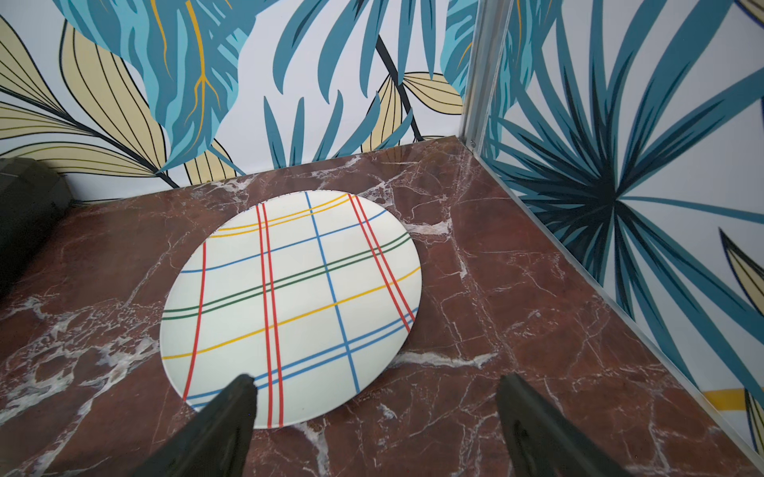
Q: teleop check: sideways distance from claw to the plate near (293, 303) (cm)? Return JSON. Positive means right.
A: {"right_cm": -8.5}
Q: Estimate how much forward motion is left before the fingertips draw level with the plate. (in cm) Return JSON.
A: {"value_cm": 14.9}
